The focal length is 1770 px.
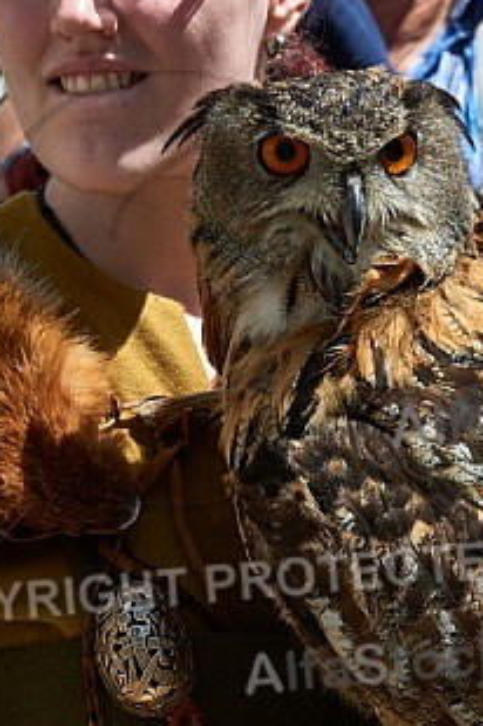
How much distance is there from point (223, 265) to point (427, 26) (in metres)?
1.70

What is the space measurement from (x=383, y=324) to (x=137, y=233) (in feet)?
0.95

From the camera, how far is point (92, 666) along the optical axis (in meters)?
1.59

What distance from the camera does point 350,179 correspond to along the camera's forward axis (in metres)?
1.70

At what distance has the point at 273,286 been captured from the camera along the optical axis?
1729 mm

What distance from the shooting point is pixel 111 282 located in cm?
178

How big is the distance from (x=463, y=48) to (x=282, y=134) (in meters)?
1.68

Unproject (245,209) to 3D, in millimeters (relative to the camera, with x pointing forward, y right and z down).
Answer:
(1734, 3, -150)

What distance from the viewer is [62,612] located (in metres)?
1.60

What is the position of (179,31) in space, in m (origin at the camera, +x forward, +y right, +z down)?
(1.71, -0.06, -0.32)

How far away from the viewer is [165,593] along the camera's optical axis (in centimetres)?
161

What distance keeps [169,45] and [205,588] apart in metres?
0.52

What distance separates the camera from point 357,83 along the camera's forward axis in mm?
1669

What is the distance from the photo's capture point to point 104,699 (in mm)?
1587

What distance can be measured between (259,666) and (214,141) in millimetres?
496

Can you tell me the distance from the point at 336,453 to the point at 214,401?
0.16m

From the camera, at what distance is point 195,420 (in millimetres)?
1712

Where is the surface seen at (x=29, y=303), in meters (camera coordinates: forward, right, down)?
(1.65, -0.20, -0.06)
